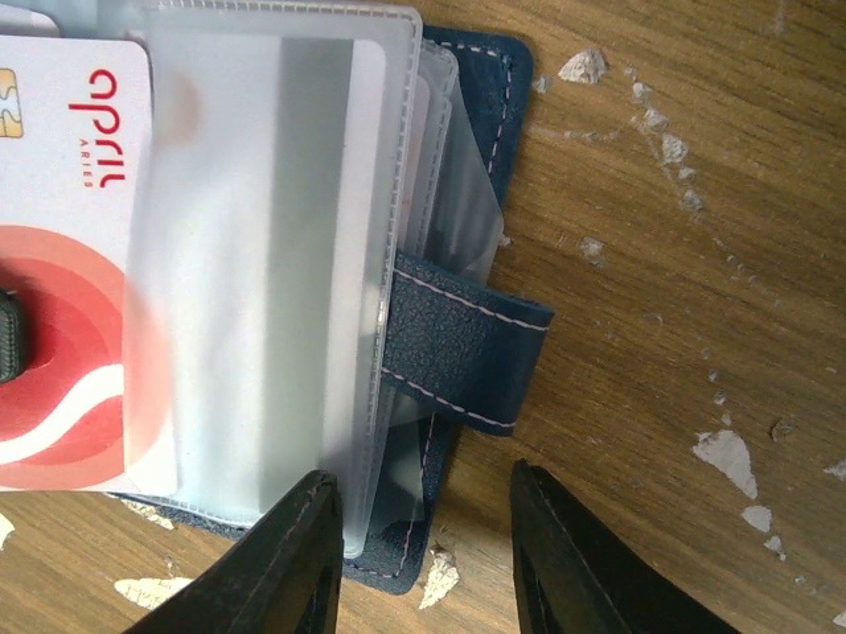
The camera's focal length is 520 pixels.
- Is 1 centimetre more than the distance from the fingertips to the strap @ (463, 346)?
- no
